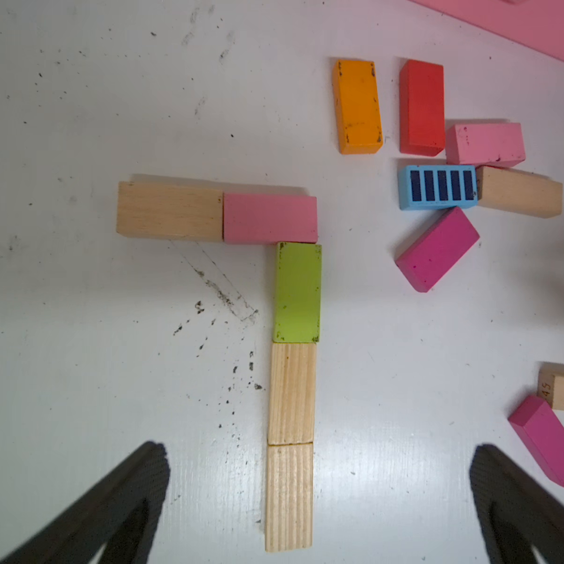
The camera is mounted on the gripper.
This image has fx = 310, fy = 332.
I need to line up with the lime green block at [299, 257]. How far sideways? Tell me briefly.
Answer:
From here, 1.4 centimeters to the left.
What is the separation between the fingertips and the wood block at [160, 210]? Tell me briefly.
Answer:
About 16.0 centimeters.
In your own frame, how far and which ways do you need to move to touch the light pink block at [261, 218]? Answer in a sentence.
Answer:
You'd move 3.8 centimeters to the left, 3.1 centimeters up and 13.2 centimeters forward.
